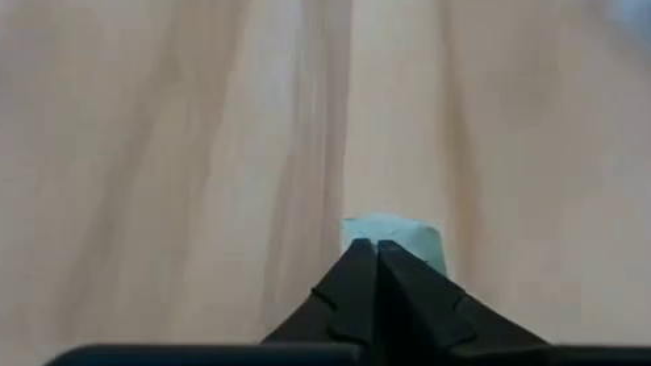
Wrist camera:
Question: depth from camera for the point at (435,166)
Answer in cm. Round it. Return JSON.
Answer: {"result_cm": 15}

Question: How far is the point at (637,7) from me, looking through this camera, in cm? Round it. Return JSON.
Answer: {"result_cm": 22}

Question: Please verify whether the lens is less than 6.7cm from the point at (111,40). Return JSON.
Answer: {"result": false}

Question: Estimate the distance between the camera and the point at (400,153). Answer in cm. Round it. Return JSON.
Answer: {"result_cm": 15}

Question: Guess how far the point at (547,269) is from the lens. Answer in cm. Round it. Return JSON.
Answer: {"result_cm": 14}

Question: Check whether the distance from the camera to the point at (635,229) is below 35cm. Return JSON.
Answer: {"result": true}

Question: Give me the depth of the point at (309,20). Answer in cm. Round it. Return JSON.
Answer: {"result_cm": 18}

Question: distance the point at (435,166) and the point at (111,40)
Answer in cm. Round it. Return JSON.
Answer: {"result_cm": 13}

